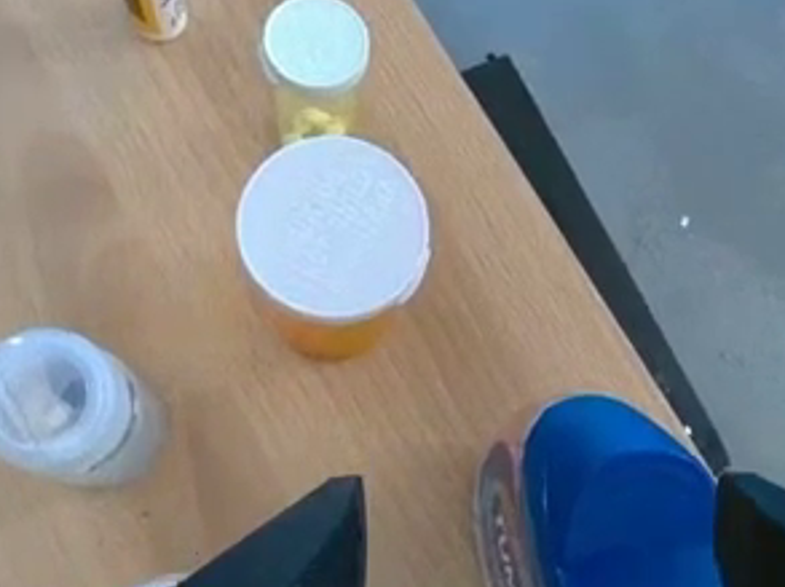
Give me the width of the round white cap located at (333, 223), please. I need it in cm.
4.4 cm
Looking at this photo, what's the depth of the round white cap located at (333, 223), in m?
0.205 m
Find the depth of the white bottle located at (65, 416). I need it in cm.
19.3 cm
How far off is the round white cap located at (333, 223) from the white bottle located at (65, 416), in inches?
2.9 in
